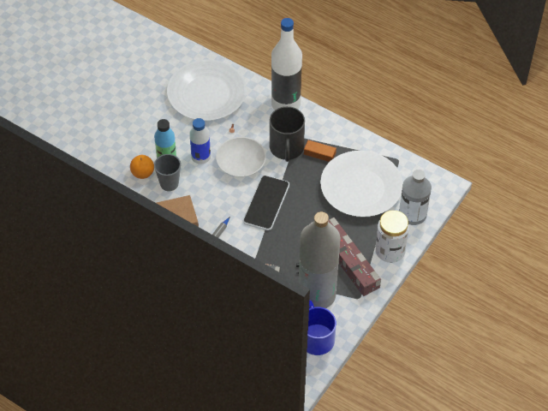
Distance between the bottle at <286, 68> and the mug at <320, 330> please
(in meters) 0.67 meters
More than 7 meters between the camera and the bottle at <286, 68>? no
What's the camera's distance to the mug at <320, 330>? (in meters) 3.07 meters
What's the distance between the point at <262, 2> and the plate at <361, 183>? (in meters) 1.82 meters
